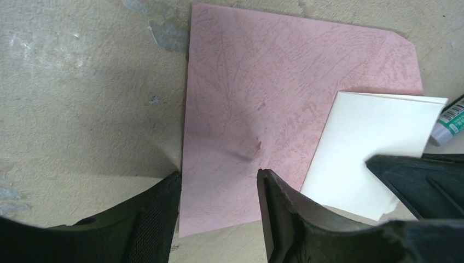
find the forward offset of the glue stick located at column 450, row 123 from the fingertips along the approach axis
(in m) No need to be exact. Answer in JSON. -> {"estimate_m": 0.05}
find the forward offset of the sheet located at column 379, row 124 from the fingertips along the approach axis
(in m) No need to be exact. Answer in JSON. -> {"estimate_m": 0.03}
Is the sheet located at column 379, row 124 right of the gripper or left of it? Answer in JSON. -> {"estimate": "right"}
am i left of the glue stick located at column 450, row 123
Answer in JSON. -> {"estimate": true}
